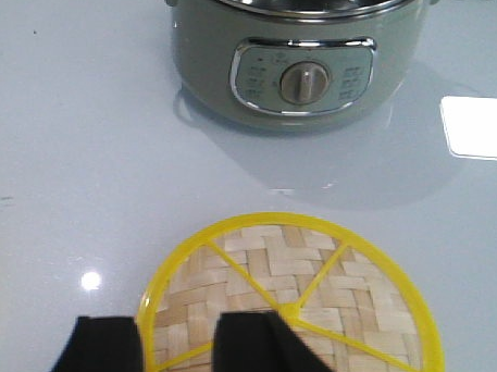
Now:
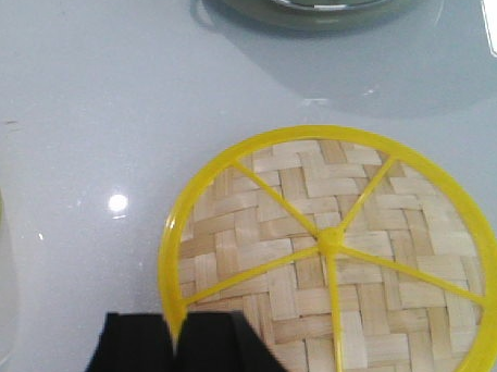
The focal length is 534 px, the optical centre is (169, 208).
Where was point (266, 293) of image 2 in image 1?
hidden
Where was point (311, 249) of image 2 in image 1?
hidden
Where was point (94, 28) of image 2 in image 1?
[87, 118]
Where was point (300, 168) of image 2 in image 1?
[265, 249]
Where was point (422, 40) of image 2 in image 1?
[372, 144]
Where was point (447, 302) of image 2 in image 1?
out of view
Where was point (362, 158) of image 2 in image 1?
[318, 243]
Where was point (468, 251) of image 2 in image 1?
[409, 330]
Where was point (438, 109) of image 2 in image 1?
[386, 203]
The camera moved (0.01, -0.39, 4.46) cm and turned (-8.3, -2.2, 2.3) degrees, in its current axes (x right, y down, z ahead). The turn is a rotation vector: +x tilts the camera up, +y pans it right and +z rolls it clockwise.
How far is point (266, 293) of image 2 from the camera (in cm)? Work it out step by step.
Match in image 1: hidden, so can't triangulate
Depth by eye: about 33.0 cm
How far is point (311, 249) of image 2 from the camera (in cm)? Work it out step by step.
Match in image 1: hidden, so can't triangulate
Depth by eye: about 33.4 cm
